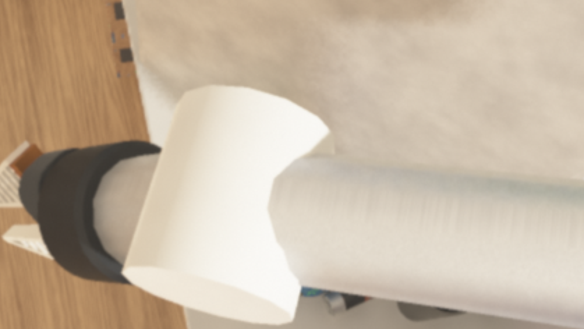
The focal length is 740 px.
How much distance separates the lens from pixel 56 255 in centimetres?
37.1

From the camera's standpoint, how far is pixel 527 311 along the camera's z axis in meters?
0.27

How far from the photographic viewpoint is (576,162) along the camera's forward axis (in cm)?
55.7

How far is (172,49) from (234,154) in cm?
52.9

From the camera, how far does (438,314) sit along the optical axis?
727mm

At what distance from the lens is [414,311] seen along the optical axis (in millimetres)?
773

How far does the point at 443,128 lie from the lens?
621mm

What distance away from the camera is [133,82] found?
1.57 meters

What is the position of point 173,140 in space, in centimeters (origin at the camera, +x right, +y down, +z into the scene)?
(-4.9, -1.0, 30.7)

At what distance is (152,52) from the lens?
82.9 cm

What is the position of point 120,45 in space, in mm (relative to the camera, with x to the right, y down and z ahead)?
(-334, -230, 1452)

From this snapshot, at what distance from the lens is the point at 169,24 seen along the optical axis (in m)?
0.75

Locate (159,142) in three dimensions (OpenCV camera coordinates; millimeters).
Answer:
(-152, -24, 846)

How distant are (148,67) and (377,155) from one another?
308 millimetres
